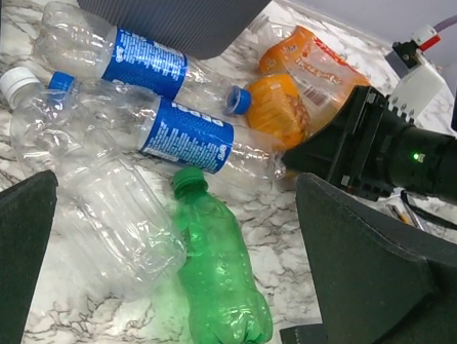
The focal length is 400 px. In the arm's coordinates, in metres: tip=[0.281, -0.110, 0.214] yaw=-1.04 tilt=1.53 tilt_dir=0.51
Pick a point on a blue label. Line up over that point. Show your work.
Blue label: pixel (189, 137)
Spot straight below the gripper: (56, 304)
Offset right in the picture ≈ 0.077 m
Offset up in the picture ≈ 0.139 m
Picture right, in the arm's axes = (cos(yaw), sin(yaw)) = (cos(-1.04), sin(-1.04)) = (0.506, -0.862)
Picture up, in the arm's axes = (-sin(yaw), cos(yaw)) = (0.862, 0.506)
Move = offset right × picture right + offset up × picture up = 0.077 × (0.506, -0.862) + 0.139 × (0.862, 0.506) = (0.159, 0.004) m
Goal = tip + move = (0.281, -0.110) + (0.159, 0.004) = (0.440, -0.106) m
Length of the move = √(0.159² + 0.004²) = 0.159 m
Lined up to begin with (within 0.02 m)? 0.159 ≥ 0.02, so no
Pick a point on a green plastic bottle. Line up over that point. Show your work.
Green plastic bottle: pixel (230, 320)
Spot straight below the gripper: (56, 304)
Offset right in the picture ≈ 0.106 m
Offset up in the picture ≈ -0.013 m
Picture right, in the arm's axes = (cos(yaw), sin(yaw)) = (cos(-1.04), sin(-1.04)) = (0.506, -0.862)
Picture up, in the arm's axes = (-sin(yaw), cos(yaw)) = (0.862, 0.506)
Move = offset right × picture right + offset up × picture up = 0.106 × (0.506, -0.862) + (-0.013) × (0.862, 0.506) = (0.042, -0.098) m
Goal = tip + move = (0.281, -0.110) + (0.042, -0.098) = (0.323, -0.208) m
Length of the move = √(0.042² + (-0.098)²) = 0.107 m
Lined up to begin with (within 0.02 m)? 0.107 ≥ 0.02, so no
